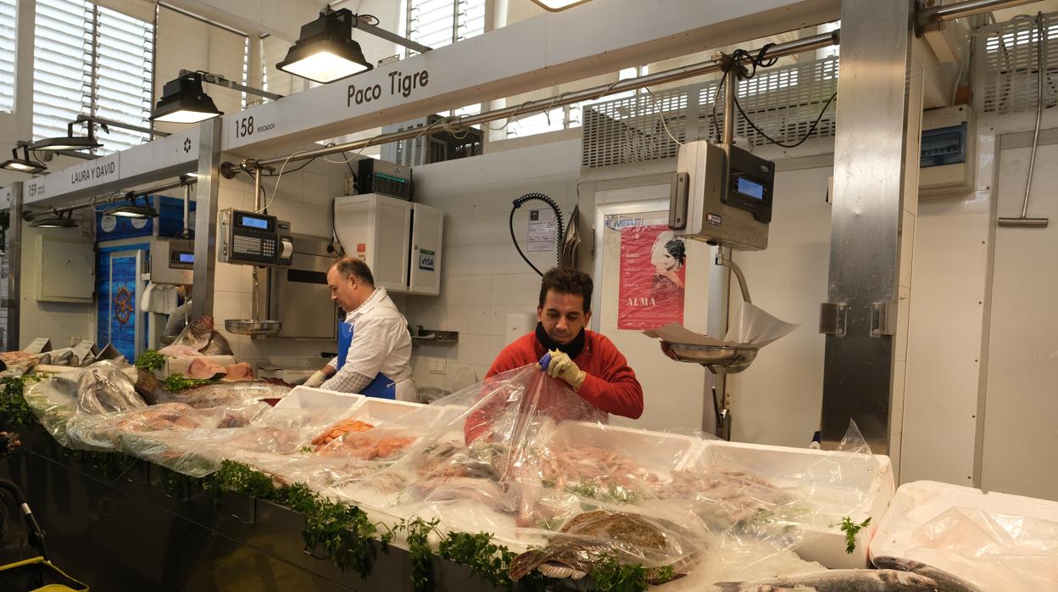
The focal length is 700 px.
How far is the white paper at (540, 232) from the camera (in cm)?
579.7
